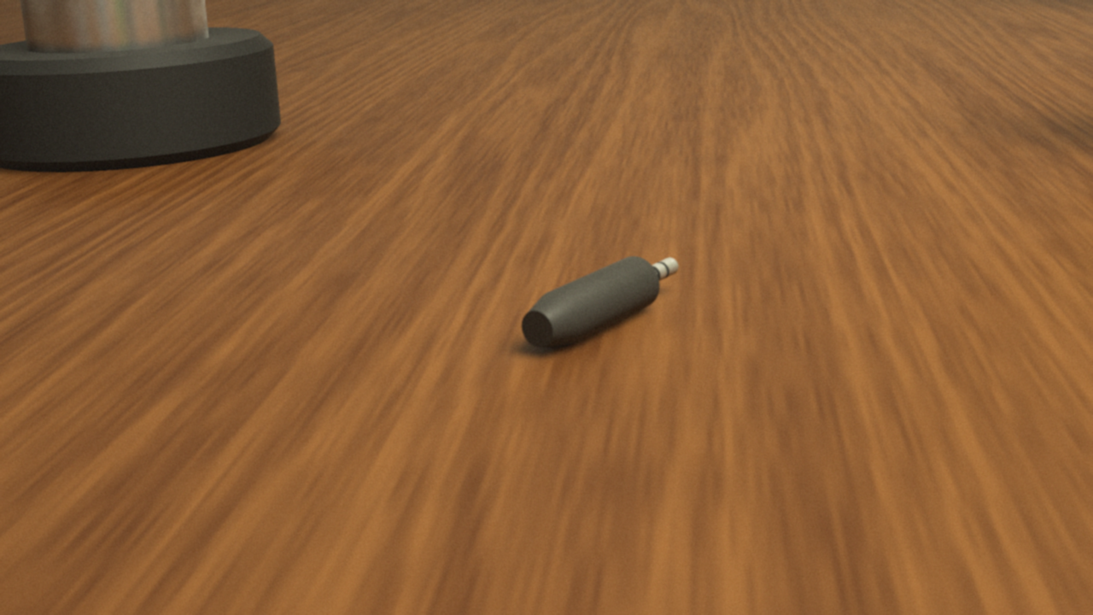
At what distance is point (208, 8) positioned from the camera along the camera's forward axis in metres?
1.092

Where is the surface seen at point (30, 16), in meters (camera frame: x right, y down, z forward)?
(-0.166, -0.094, 0.483)

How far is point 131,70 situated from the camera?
0.459 metres

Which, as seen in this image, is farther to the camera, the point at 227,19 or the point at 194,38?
the point at 227,19

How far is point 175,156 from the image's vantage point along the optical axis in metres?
0.472

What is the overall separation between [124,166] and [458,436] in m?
0.274

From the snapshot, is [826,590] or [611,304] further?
[611,304]

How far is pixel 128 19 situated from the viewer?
476 mm

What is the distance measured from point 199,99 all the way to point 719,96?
19.4 centimetres

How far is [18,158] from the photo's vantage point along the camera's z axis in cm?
47.0

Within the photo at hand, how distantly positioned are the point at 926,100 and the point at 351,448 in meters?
0.350

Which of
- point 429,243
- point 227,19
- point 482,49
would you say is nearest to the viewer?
point 429,243

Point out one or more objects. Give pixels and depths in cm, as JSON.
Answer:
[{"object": "plug", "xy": [594, 301], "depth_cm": 27.1}]

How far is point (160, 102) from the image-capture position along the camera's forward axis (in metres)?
0.465

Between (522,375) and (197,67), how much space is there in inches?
9.93

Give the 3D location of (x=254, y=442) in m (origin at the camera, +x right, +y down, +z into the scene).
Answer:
(-0.045, 0.021, 0.233)

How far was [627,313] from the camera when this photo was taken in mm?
282

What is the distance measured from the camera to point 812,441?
222mm
